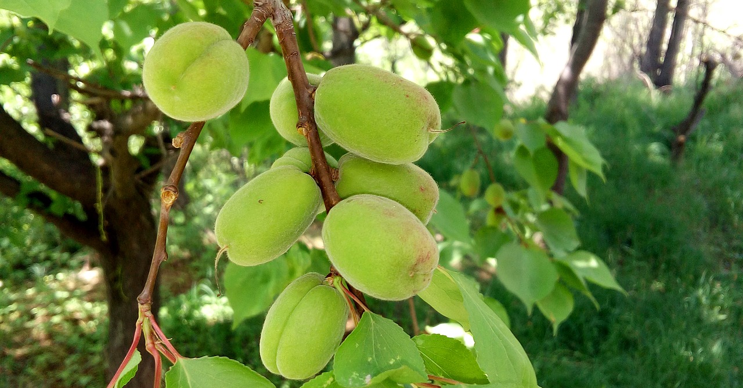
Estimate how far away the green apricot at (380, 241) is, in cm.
22.1
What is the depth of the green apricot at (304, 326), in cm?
23.8
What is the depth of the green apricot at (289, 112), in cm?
27.2
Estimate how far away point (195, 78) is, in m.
0.241
